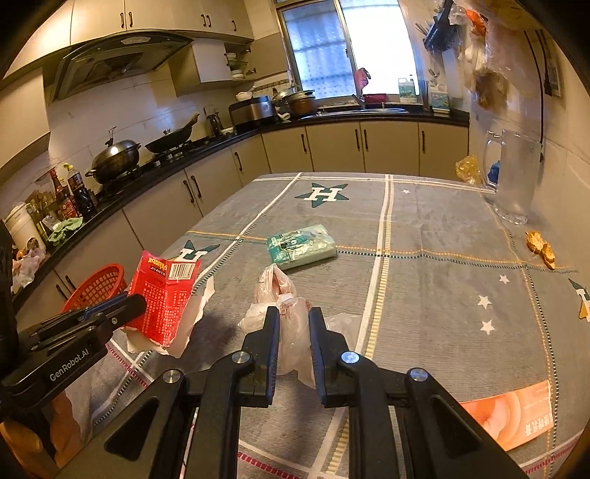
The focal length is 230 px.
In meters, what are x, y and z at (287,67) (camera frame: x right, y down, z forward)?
(-0.028, -1.655, 1.494)

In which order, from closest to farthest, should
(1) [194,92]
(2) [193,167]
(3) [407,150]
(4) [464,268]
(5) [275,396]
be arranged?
(5) [275,396] → (4) [464,268] → (2) [193,167] → (3) [407,150] → (1) [194,92]

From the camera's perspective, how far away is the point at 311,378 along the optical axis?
12.1 centimetres

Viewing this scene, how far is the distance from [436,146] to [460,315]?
4.349 feet

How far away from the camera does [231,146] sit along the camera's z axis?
1.254 metres

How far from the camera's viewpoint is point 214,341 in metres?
0.198

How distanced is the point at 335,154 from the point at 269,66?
1174mm

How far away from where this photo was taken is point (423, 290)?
7.76 inches

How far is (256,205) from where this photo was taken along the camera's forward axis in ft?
1.398

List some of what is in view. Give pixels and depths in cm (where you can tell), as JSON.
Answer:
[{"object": "green tissue pack", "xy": [300, 244], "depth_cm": 26.1}, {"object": "crumpled clear plastic bag", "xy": [284, 306]}, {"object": "gold wrapper", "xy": [540, 248]}, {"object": "orange flat wrapper", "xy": [516, 417]}, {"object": "glass jug", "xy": [514, 177]}]

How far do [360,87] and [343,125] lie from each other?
452 mm

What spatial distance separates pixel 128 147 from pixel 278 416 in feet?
4.075

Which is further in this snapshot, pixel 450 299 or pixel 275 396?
pixel 450 299

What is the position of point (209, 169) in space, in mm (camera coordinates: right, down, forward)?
(-453, -474, 1138)

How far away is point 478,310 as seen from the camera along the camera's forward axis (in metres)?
0.158

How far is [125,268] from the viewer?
76.5cm

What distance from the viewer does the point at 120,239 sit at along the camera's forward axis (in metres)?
0.731

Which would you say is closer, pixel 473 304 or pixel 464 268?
pixel 473 304
